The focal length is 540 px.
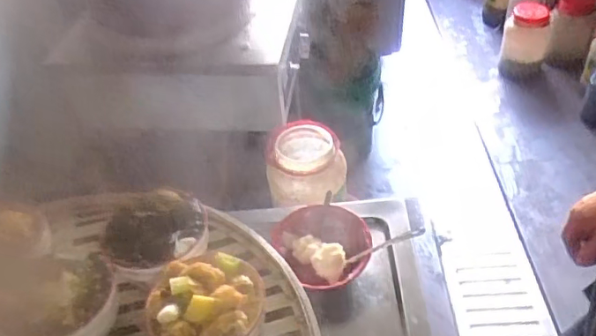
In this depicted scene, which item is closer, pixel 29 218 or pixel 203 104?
pixel 29 218

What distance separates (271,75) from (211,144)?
276 mm

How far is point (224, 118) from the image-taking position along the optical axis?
1.372 metres

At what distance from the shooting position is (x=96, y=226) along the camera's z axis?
2.681 ft

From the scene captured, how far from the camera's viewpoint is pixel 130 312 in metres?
0.690

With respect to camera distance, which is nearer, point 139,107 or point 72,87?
point 139,107

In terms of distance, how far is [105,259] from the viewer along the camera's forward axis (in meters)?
0.658

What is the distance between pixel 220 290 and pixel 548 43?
223.7 cm

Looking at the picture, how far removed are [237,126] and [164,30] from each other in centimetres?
30.0

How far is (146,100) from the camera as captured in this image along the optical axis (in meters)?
1.294

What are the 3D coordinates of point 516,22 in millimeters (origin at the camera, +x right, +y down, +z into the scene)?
(949, -633, 2309)

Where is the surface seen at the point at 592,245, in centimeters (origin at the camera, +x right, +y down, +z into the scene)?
(33.9, 9.0, 61.2)

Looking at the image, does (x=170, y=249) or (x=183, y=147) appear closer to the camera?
(x=170, y=249)

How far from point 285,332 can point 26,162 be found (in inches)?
47.27

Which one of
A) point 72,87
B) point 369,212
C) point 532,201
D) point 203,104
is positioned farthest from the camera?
point 532,201

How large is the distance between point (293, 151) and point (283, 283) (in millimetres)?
629

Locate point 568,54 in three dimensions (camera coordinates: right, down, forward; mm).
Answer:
(1228, -517, 2409)

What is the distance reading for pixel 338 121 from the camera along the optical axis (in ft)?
6.341

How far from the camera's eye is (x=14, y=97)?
1460 millimetres

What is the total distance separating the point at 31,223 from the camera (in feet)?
2.422

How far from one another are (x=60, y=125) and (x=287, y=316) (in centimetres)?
113.2

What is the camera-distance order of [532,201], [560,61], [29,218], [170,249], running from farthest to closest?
[560,61], [532,201], [29,218], [170,249]

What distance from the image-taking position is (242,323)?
57.7 cm
